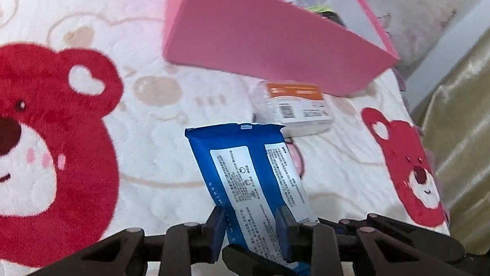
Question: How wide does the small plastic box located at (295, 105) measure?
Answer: 6.2 cm

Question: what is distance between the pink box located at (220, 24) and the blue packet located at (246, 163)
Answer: 13.1 cm

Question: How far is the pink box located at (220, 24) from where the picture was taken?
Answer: 21.9 cm

